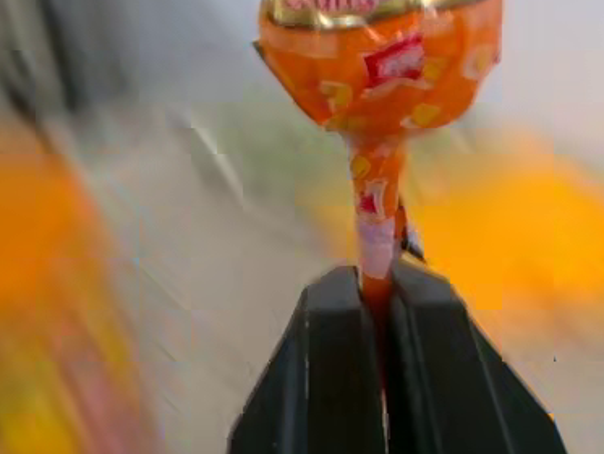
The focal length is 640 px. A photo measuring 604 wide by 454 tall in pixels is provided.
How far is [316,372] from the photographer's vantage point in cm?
6.9

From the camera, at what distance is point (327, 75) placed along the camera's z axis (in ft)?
0.265

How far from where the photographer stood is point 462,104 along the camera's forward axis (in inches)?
3.35

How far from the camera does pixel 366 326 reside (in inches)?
2.99

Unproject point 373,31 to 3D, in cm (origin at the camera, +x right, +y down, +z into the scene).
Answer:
(0.9, -2.4, 7.9)

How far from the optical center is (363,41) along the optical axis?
79 mm

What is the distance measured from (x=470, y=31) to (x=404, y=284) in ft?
0.111

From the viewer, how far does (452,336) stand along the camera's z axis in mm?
72

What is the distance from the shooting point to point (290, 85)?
0.085 m

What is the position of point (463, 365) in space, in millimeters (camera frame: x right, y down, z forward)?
(18, 15, 68)

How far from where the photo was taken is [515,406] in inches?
2.57

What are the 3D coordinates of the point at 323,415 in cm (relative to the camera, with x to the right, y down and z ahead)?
(0.2, 1.9, 6.3)

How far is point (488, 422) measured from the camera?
0.205 feet
